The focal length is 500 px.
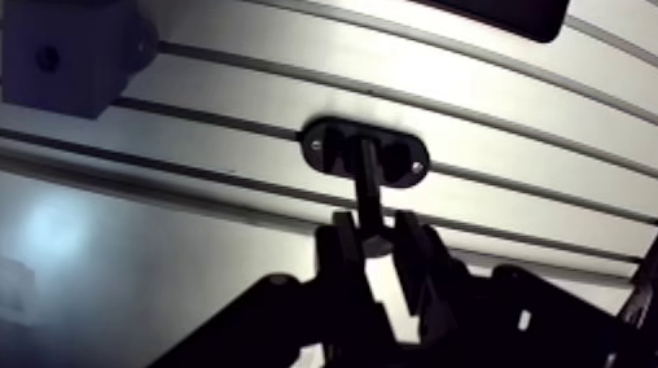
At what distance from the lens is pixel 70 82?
0.282 meters

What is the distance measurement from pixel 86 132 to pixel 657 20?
0.498 m

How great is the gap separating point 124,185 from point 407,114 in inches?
9.47

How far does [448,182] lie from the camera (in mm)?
413

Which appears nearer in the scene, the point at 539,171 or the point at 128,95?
the point at 128,95

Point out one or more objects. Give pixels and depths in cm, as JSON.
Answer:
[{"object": "bolt", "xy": [368, 185], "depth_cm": 18.7}]

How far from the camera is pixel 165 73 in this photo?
35.5 centimetres

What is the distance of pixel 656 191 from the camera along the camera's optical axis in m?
0.429

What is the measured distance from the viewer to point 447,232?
440mm

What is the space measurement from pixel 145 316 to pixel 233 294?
0.098m

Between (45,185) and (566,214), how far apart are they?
0.476m

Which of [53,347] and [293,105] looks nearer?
[293,105]

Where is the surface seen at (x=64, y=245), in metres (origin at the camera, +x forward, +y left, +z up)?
(0.412, 0.245, -0.058)

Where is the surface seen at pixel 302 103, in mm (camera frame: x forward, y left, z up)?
(373, 20, 61)

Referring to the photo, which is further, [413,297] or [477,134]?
[477,134]

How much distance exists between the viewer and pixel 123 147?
15.04 inches

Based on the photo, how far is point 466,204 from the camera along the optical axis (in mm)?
424

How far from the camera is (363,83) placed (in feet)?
1.230
